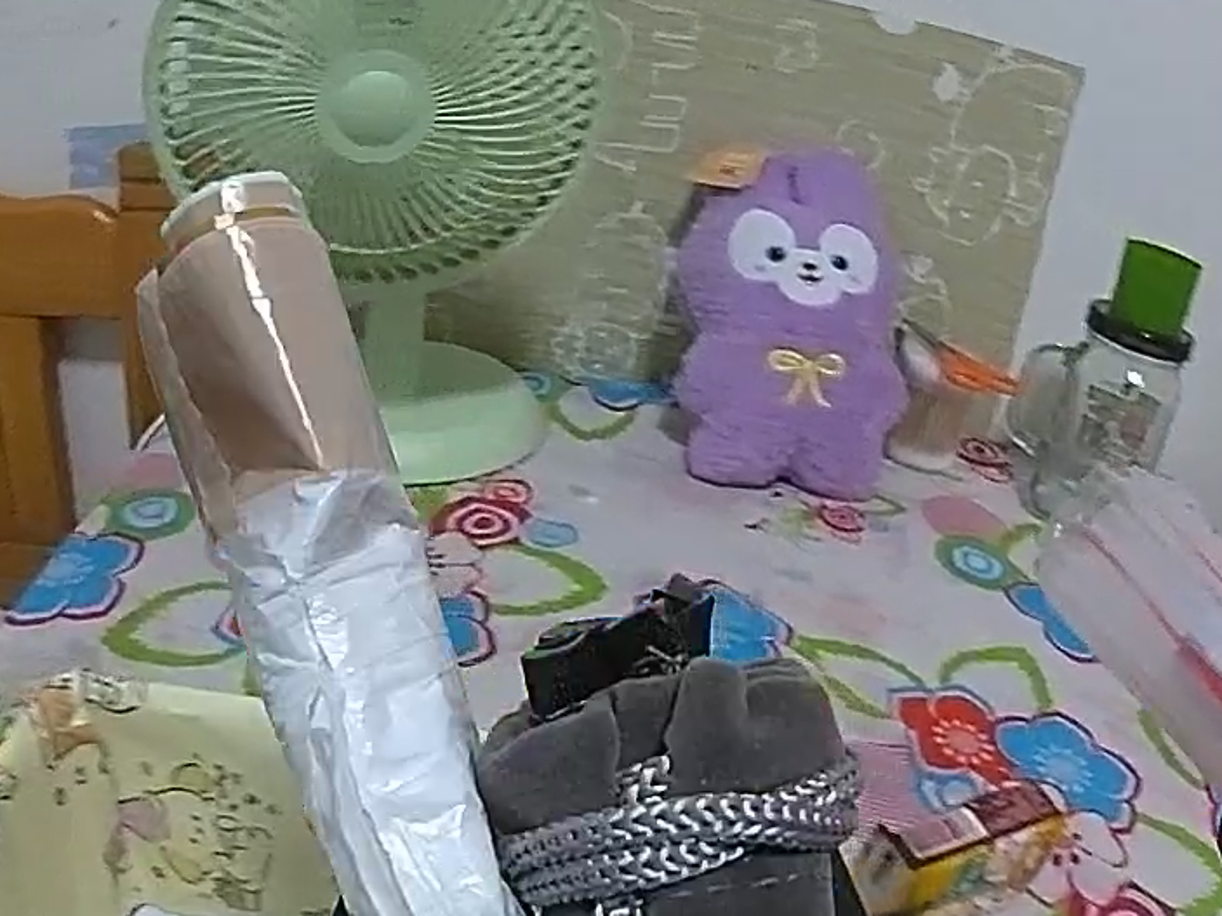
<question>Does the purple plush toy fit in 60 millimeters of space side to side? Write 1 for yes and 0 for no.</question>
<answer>0</answer>
